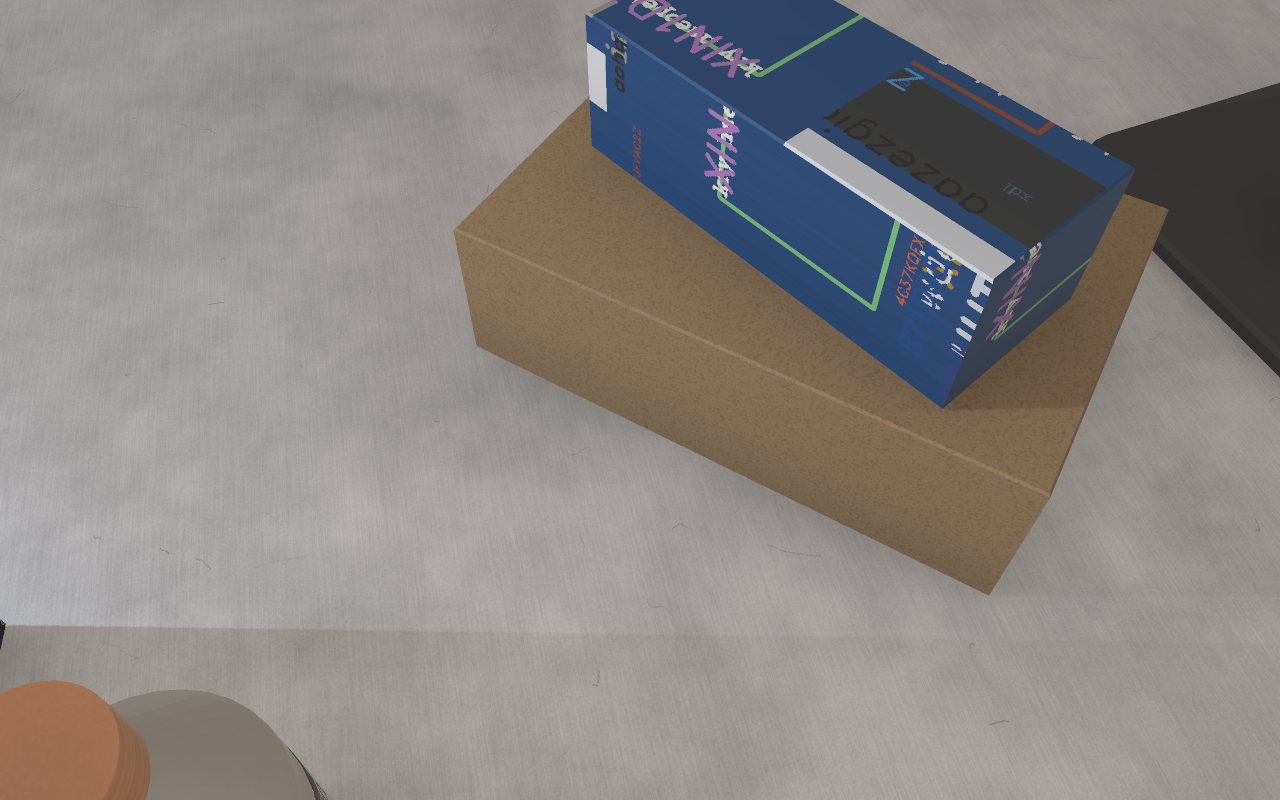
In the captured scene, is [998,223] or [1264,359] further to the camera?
[1264,359]

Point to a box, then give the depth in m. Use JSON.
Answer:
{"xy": [854, 173], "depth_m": 0.290}

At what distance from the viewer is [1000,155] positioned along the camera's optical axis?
0.295m

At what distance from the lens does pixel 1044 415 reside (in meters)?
0.309

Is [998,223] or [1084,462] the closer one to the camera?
[998,223]

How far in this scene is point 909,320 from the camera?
29.9 centimetres

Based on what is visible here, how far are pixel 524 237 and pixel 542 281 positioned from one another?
1.8 cm

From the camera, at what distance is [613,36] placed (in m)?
0.335

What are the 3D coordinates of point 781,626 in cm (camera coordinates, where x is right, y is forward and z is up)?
(4.7, 33.8, -7.6)

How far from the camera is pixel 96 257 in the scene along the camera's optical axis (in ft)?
1.447

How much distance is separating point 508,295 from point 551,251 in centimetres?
2.9

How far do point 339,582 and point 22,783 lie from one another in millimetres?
189

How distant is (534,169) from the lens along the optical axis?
1.237 feet

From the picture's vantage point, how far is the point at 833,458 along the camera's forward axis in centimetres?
33.5

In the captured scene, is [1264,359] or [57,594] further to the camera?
[1264,359]

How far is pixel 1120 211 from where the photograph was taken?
36.4 centimetres

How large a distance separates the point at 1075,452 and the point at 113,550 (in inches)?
13.83

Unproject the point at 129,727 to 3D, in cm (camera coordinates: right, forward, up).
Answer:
(-8.6, 17.1, -5.5)
